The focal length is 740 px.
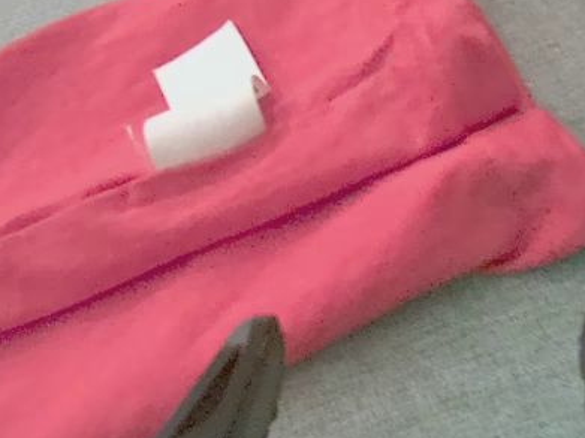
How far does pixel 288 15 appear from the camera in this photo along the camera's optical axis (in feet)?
0.653

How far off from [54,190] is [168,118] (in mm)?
37

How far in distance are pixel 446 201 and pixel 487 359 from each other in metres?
0.032

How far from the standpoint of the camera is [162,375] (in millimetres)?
150

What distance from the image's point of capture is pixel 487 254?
5.67 inches

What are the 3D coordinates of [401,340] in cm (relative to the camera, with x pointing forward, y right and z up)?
(14.7, 2.2, -2.5)

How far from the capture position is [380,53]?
171 mm

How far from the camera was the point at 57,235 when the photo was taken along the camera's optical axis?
171 millimetres

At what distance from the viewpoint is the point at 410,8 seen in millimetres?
176

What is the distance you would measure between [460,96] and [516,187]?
0.081ft

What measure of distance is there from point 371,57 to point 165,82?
0.185 ft

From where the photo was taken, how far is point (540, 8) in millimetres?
198

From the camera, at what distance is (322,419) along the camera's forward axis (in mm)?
143

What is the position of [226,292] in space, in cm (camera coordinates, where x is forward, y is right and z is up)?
(15.8, -1.3, -1.6)

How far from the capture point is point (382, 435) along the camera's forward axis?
0.447ft

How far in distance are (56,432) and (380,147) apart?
8.7 cm

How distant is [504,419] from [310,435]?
38 millimetres

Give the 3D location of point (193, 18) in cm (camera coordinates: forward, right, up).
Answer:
(21.0, -2.5, 5.3)
